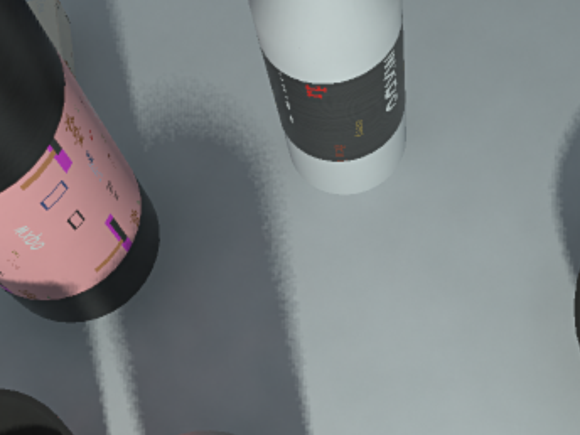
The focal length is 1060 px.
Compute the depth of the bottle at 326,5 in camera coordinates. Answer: 39.8 centimetres
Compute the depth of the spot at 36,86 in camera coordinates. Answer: 37.4 centimetres
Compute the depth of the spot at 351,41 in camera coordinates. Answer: 41.2 centimetres
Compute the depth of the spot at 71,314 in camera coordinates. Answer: 52.0 centimetres
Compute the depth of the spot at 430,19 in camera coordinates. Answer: 57.3 centimetres
